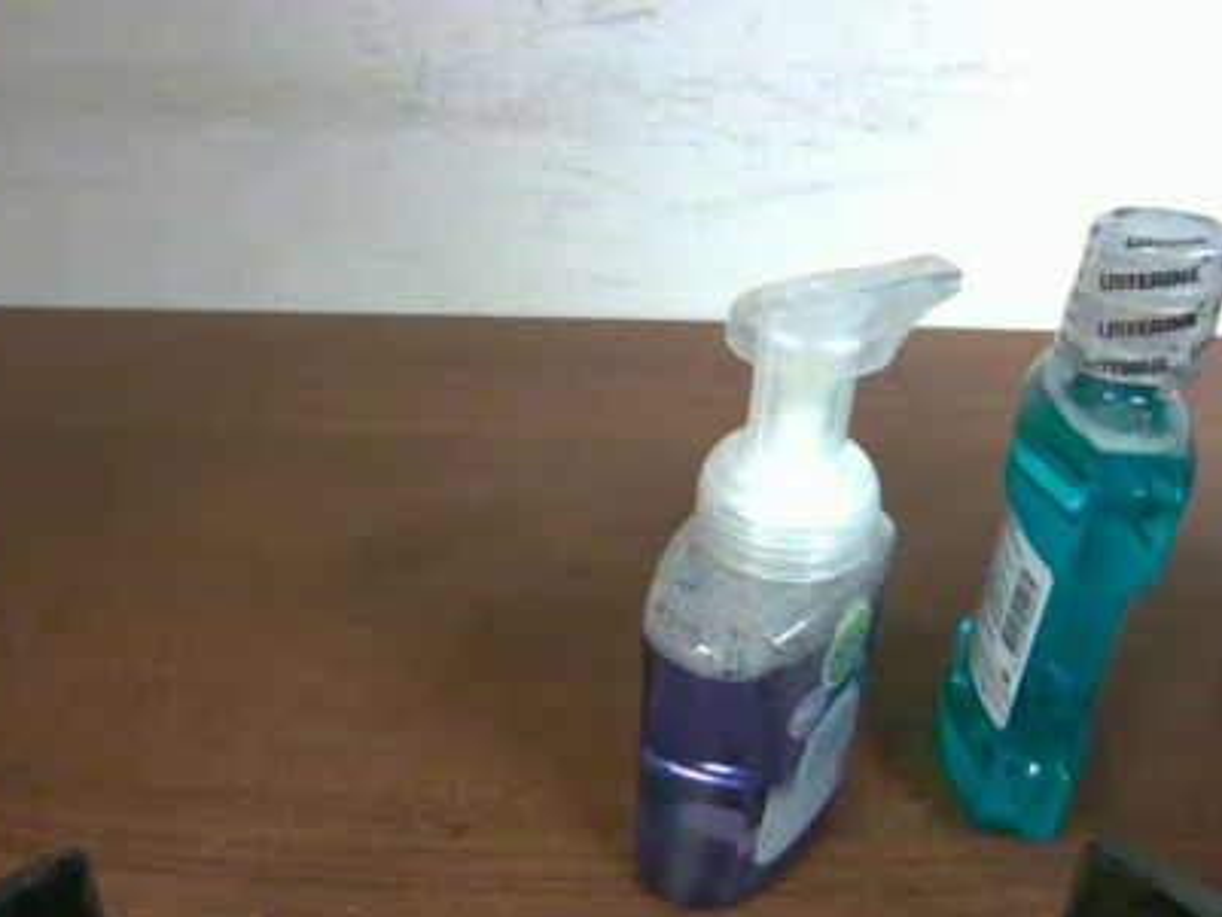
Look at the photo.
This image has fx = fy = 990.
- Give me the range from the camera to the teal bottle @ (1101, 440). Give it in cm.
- About 23.2 centimetres from the camera.
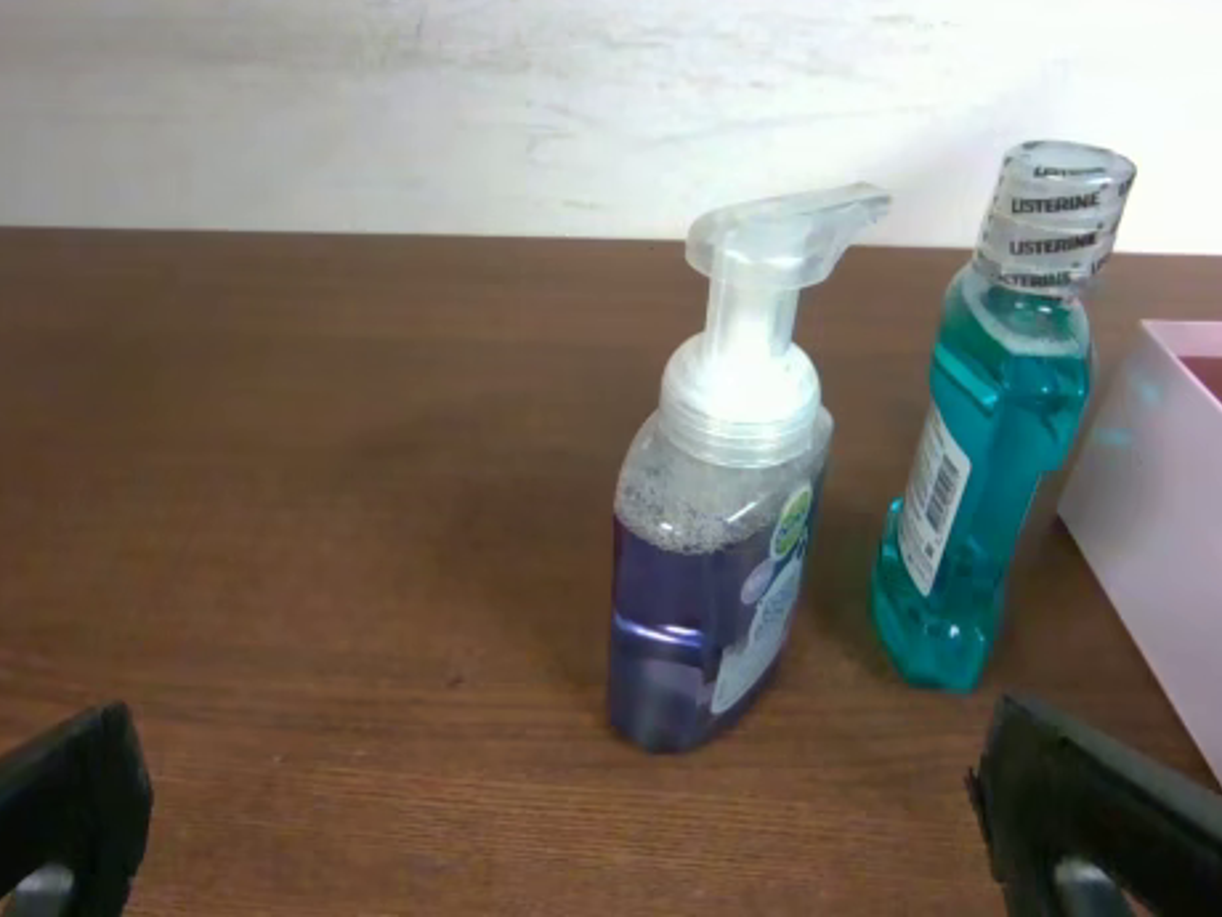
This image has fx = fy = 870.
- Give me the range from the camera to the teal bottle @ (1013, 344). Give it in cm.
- About 23.2 centimetres from the camera.
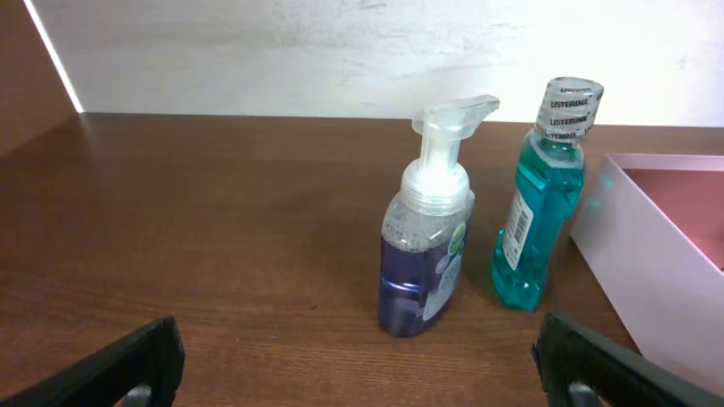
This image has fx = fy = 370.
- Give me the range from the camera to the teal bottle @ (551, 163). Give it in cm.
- About 23.2 centimetres from the camera.
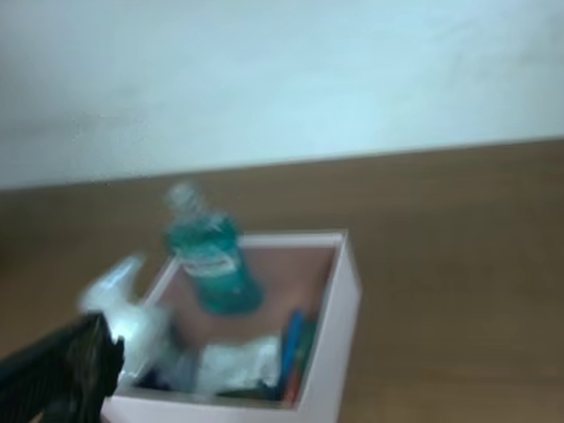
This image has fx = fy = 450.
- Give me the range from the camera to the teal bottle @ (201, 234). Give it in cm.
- About 45.9 centimetres from the camera.
